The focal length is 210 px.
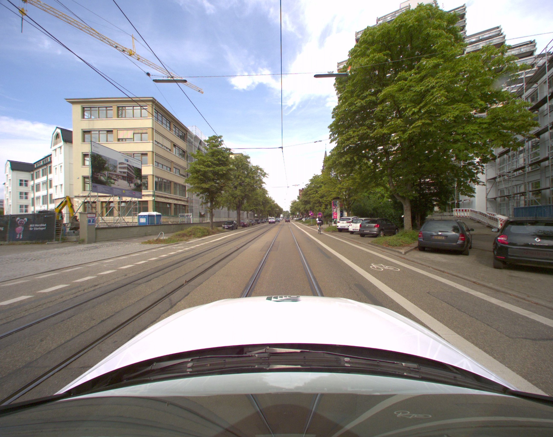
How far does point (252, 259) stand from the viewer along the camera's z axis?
7.61 m

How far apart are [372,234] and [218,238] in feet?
40.1

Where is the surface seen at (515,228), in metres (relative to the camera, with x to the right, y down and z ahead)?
(7.44, 0.34, 6.56)

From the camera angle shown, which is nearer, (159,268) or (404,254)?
(159,268)

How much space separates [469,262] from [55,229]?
21.8m

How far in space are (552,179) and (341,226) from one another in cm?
1534

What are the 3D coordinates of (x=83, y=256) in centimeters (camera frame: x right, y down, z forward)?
(-924, 180, 970)

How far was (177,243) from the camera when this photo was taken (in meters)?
14.9

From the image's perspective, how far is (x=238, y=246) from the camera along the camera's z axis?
1137cm

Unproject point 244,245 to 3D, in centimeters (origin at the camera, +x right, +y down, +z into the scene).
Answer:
(-199, 157, 1154)

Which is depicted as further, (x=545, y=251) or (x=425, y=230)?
(x=425, y=230)

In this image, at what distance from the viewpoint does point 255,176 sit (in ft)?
121

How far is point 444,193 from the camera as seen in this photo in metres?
16.6

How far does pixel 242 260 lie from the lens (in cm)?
740

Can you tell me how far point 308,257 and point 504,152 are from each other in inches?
961

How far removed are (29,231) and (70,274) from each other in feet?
41.8

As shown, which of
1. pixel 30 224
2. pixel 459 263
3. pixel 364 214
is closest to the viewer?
pixel 459 263

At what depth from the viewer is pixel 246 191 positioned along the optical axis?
35.8 meters

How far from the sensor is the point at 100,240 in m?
14.2

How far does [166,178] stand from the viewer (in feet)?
124

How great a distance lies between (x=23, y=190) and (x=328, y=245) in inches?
3939

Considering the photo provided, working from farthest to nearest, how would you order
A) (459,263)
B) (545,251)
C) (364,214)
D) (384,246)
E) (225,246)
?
(364,214) → (225,246) → (384,246) → (459,263) → (545,251)

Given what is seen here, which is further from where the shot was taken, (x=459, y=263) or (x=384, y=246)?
(x=384, y=246)
